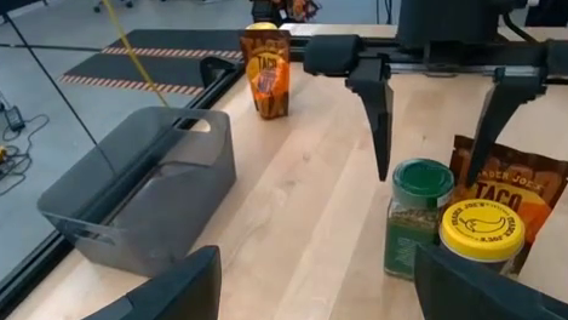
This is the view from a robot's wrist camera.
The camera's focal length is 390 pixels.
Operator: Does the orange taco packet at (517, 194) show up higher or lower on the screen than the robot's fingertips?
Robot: higher
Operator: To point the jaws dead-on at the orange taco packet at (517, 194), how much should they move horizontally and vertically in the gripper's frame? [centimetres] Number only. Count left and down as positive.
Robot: (-17.0, 4.2)
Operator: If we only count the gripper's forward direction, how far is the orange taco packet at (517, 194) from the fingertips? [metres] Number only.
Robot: 0.180
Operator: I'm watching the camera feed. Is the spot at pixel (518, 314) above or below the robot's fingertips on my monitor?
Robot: below
